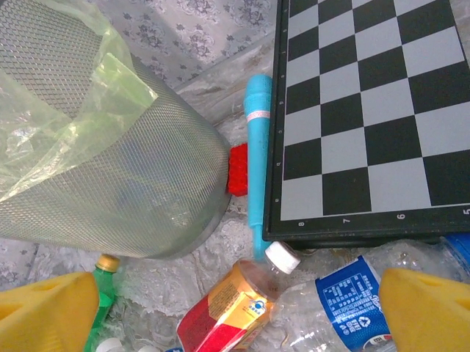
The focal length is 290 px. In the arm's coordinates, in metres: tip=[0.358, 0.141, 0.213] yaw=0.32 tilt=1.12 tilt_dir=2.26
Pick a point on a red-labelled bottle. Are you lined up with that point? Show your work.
Red-labelled bottle: pixel (228, 312)
Spot straight below the gripper: (364, 316)
Gap right in the image ≈ -0.110 m
Gap up in the image ≈ 0.011 m
Image right, in the arm's axes = (cos(yaw), sin(yaw)) = (cos(0.32), sin(0.32)) = (0.949, 0.315)
Image up, in the arm's axes = (-sin(yaw), cos(yaw)) = (-0.315, 0.949)
Move = gap right × image right + gap up × image up = -0.110 × (0.949, 0.315) + 0.011 × (-0.315, 0.949) = (-0.108, -0.024) m
New position = tip + move = (0.358, 0.141) + (-0.108, -0.024) = (0.250, 0.117) m
Distance to move = √((-0.108)² + (-0.024)²) = 0.111 m
Lined up (within 0.02 m)? 0.111 ≥ 0.02, so no
